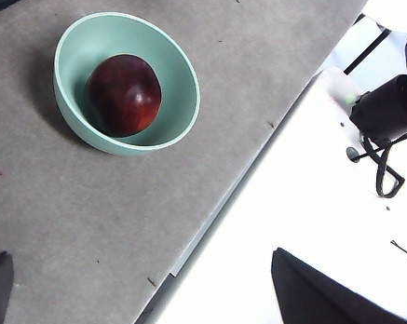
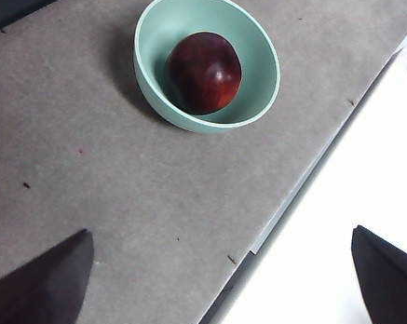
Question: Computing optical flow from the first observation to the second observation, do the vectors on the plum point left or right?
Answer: right

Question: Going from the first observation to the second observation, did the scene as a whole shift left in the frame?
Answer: no

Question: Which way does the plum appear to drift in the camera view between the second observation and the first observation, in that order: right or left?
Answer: left

